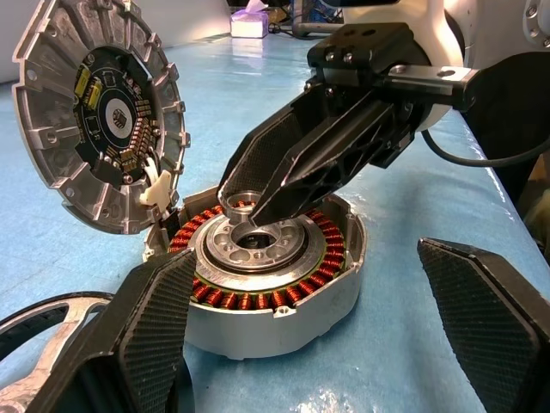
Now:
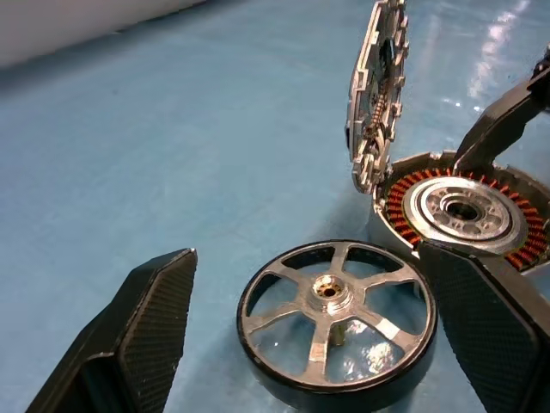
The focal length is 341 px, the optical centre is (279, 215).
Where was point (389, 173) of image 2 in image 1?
[179, 210]
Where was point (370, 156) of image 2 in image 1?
[124, 187]
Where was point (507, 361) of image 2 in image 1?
on the gripper
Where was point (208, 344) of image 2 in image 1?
out of view
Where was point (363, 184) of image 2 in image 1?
[100, 221]
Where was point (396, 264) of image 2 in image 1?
hidden
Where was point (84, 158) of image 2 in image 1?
out of view
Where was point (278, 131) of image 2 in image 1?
hidden
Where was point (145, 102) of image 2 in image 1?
out of view
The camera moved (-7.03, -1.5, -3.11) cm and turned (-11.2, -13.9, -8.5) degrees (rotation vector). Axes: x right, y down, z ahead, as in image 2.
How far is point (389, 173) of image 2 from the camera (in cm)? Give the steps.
Match in image 1: (179, 210)
Lens distortion: small
Corrected for the turn = (179, 210) rotated by (11.2, 13.9, 8.5) degrees = (270, 135)
Shift in x = 270 - 389 = -119 px
Pixels from centre = 270 - 279 = -9 px
Depth = (focal length · move right - pixels from centre · move ahead) / shift = (341 · (-7.03) - (-9) · (-3.11)) / (-119) = (-2397.23 - 27.99) / (-119) = -2425.22 / (-119) = 20.4 cm
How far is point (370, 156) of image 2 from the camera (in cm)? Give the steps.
Match in image 1: (124, 187)
Lens distortion: small
Corrected for the turn = (124, 187) rotated by (11.2, 13.9, 8.5) degrees = (222, 106)
Shift in x = 222 - 370 = -148 px
Pixels from centre = 222 - 279 = -57 px
Depth = (focal length · move right - pixels from centre · move ahead) / shift = (341 · (-7.03) - (-57) · (-3.11)) / (-148) = (-2397.23 - 177.27) / (-148) = -2574.5 / (-148) = 17.4 cm
